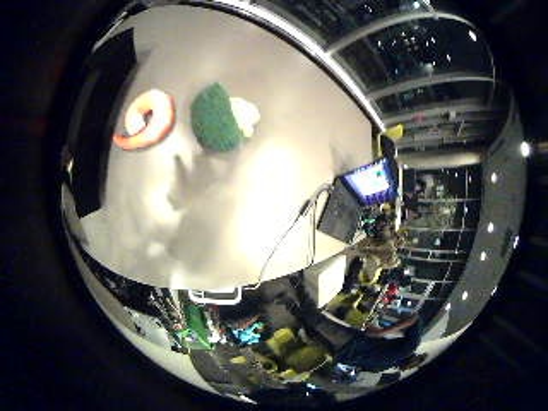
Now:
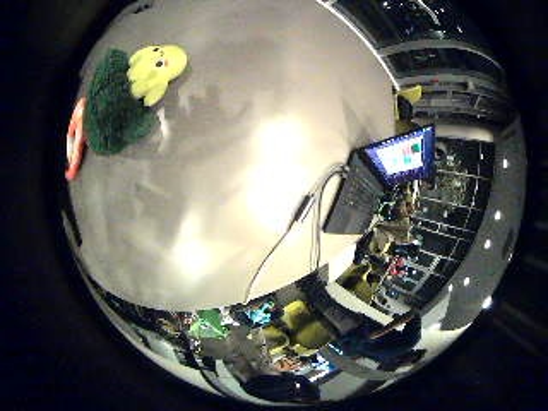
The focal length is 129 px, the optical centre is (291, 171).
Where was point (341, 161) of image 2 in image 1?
[328, 182]
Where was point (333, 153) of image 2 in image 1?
[323, 177]
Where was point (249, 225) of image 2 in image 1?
[274, 212]
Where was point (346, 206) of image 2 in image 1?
[333, 215]
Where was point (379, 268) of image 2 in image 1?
[370, 297]
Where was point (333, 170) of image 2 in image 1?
[322, 187]
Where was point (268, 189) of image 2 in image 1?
[287, 191]
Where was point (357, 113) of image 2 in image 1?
[340, 153]
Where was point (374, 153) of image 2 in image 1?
[351, 178]
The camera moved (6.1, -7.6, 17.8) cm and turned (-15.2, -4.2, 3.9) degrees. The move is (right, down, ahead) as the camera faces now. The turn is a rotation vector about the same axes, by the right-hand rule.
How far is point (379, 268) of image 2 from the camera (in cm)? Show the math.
Match in image 1: (370, 297)
Lens distortion: too large to triangulate
Estimated depth ≈ 210.0 cm
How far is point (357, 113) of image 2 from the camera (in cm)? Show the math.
Match in image 1: (340, 153)
Lens distortion: too large to triangulate
Estimated depth ≈ 36.2 cm
